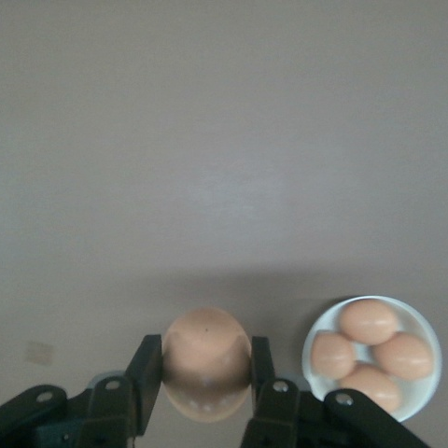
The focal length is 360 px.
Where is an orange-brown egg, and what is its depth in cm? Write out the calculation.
Position in the image: (205, 359)
Edges: (207, 308), (207, 422)
Size in the image = 422 - 308 = 114 px
True size ≈ 5.0 cm
Depth = focal length · true size / size in the image = 360 · 5.0 / 114 = 15.8 cm
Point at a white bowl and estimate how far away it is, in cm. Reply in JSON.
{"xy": [427, 336], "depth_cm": 33.0}
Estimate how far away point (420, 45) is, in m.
0.37
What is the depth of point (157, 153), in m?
0.39
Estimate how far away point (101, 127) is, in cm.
39.1
